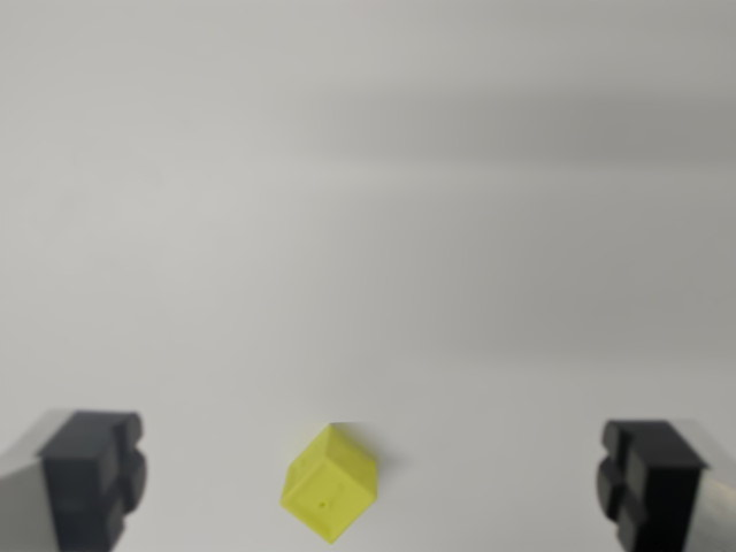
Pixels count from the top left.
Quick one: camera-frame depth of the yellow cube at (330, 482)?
roughly 45.1 centimeters
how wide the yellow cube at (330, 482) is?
roughly 8.4 centimeters
